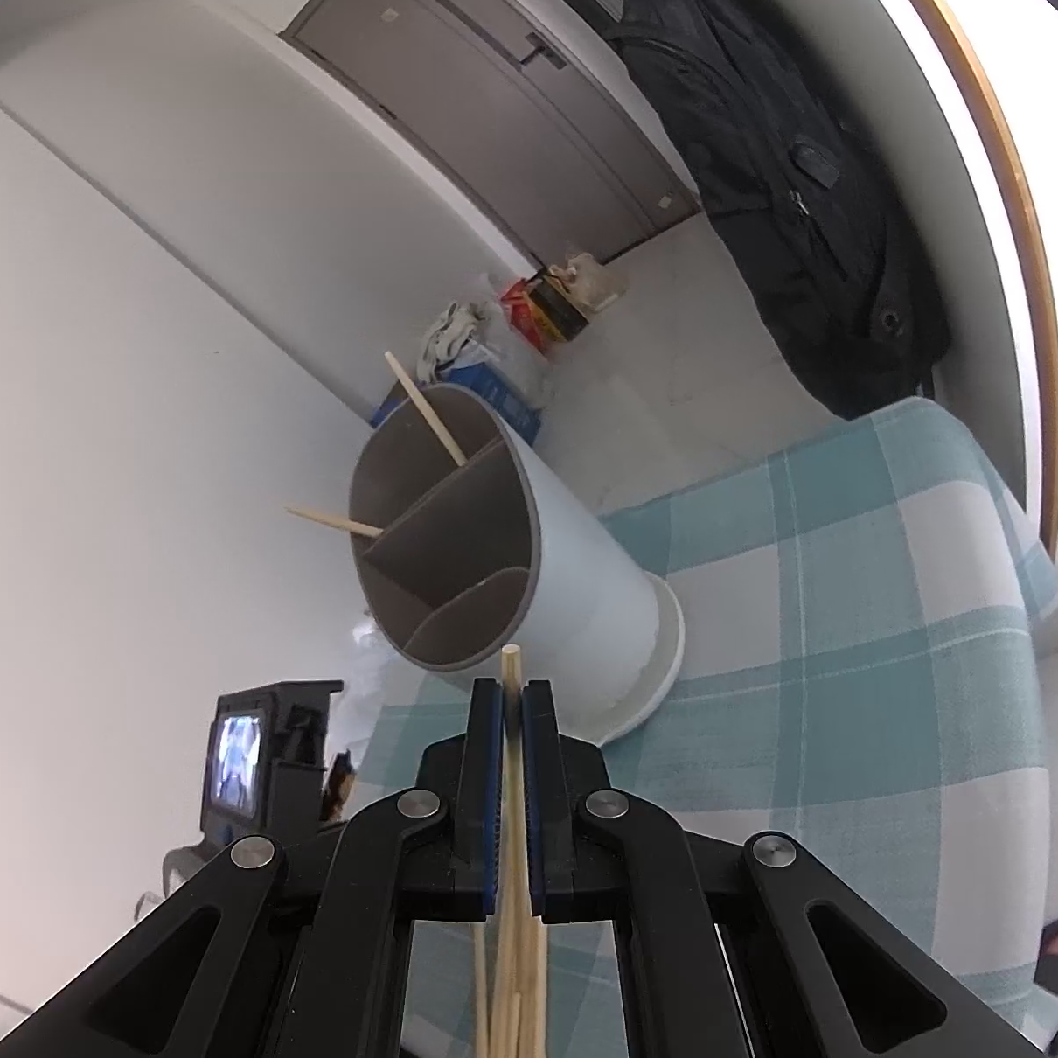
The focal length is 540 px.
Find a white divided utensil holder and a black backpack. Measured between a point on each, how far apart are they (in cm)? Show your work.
White divided utensil holder: at (563, 602), depth: about 21.9 cm
Black backpack: at (805, 211), depth: about 28.2 cm
Offset across the image: about 32.1 cm
Depth offset = 28.2 - 21.9 = 6.3 cm
Total distance = sqrt(offset across the image^2 + depth offset^2) = sqrt(32.1^2 + 6.3^2) = 32.7 cm
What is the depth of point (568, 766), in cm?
9.2
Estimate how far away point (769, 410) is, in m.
0.96
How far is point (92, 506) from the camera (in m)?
0.85
